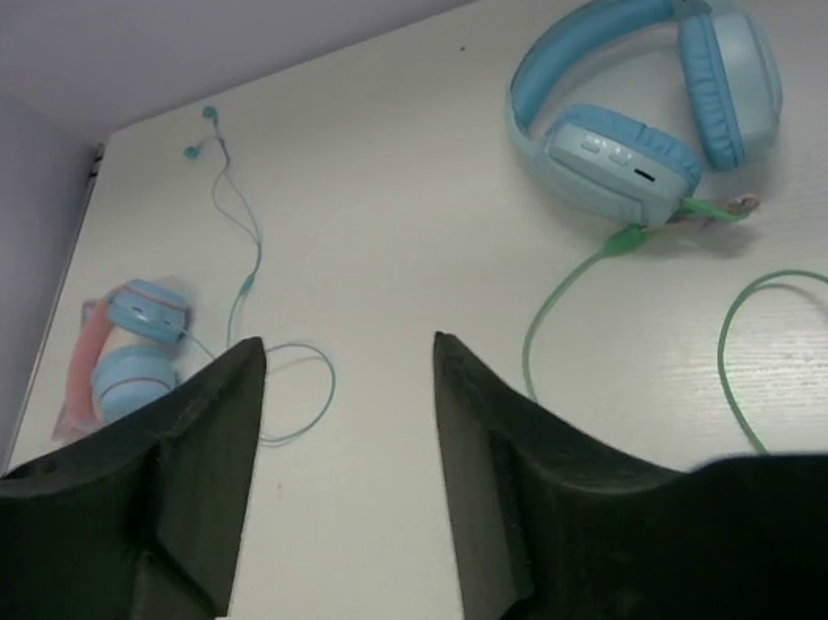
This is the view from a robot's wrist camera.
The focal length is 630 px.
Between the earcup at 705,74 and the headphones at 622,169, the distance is eight centimetres.
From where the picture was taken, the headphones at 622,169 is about forty-one centimetres away.
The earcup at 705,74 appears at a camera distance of forty centimetres.
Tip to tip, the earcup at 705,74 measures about ten centimetres.
